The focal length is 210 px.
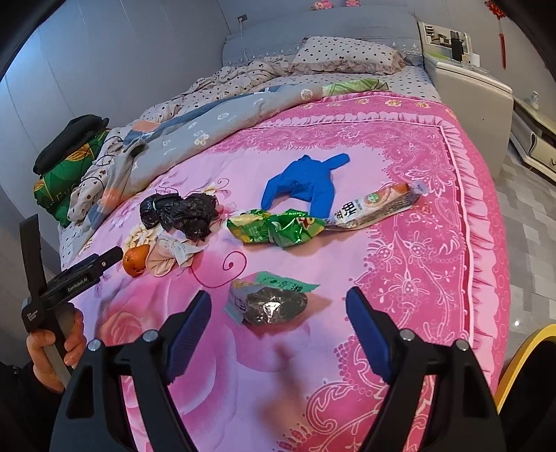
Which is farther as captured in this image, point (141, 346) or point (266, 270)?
point (266, 270)

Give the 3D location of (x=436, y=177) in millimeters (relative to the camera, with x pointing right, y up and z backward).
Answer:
(222, 83, -230)

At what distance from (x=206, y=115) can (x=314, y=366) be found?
2.773 ft

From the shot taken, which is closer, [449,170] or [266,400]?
[266,400]

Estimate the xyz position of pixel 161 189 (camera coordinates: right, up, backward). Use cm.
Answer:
(-28.4, 11.6, -45.8)

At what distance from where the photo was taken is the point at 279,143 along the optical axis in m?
0.434

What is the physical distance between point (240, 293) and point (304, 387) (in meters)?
0.095

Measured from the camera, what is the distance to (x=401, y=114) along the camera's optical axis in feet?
1.211

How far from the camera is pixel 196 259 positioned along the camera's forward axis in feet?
0.922

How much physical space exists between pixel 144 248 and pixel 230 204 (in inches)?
6.40

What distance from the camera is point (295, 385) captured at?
0.464 feet

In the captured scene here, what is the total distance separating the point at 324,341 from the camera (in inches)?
6.30

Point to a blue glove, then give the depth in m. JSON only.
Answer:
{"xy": [306, 183], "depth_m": 0.283}

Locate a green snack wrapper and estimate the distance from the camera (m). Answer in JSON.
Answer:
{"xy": [278, 231], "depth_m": 0.221}

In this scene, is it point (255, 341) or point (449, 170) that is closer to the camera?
point (255, 341)

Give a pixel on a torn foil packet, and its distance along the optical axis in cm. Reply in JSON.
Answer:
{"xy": [269, 304], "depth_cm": 16.8}

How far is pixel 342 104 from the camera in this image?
491 mm

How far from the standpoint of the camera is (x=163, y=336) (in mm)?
76

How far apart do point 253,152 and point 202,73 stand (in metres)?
2.058

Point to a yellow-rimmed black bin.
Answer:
(524, 393)

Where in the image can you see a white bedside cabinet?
(468, 93)

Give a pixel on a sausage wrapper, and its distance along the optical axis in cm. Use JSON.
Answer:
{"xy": [375, 205], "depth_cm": 21.4}

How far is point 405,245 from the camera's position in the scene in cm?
19.7
